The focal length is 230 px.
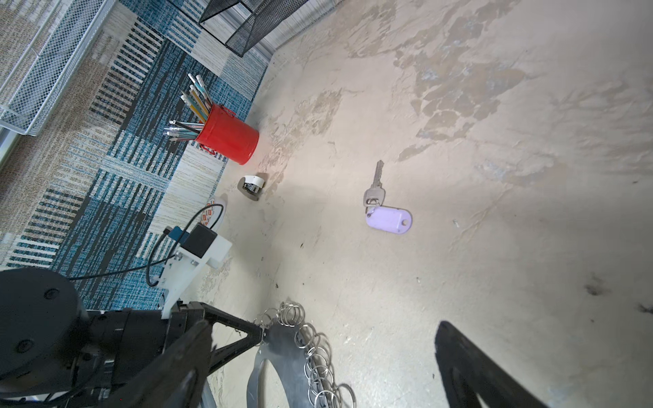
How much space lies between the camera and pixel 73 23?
470 mm

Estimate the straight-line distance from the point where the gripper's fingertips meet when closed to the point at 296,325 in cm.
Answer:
19.8

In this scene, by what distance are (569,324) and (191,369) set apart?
0.192m

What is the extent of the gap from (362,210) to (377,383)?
149 millimetres

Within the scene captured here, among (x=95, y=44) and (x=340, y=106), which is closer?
(x=340, y=106)

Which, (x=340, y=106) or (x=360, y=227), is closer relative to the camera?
(x=360, y=227)

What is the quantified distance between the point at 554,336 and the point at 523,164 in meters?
0.106

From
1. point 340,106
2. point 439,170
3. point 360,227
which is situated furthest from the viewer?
point 340,106

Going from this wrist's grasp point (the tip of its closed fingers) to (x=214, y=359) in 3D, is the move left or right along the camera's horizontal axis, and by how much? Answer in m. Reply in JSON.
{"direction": "left", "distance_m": 0.112}

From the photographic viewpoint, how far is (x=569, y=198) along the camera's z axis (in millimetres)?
147

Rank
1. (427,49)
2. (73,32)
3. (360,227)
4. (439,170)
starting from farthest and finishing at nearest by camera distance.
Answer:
(73,32)
(427,49)
(360,227)
(439,170)

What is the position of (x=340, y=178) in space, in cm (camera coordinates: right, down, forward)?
(2.4, -2.9, 30.2)

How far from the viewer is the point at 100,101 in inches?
21.23

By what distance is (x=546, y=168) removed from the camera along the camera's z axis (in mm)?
160

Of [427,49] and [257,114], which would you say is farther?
[257,114]

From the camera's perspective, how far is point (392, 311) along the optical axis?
0.199 m

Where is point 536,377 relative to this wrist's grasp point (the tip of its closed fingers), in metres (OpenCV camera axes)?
(0.122, 0.044, 0.036)

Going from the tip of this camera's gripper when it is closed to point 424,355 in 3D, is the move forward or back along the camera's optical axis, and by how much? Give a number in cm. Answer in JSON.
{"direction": "forward", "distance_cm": 7.7}

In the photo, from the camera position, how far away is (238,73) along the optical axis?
28.48 inches

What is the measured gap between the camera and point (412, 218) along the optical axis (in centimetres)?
21.5

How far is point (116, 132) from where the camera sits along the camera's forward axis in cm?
56.6

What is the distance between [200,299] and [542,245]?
0.545 metres

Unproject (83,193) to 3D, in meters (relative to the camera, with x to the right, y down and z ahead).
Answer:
(-0.571, -0.018, 0.546)

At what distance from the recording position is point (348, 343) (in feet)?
0.714

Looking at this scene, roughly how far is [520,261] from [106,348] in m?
0.326

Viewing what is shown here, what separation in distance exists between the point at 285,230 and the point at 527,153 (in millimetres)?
287

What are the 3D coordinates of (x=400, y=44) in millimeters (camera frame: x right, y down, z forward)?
(105, -199, 310)
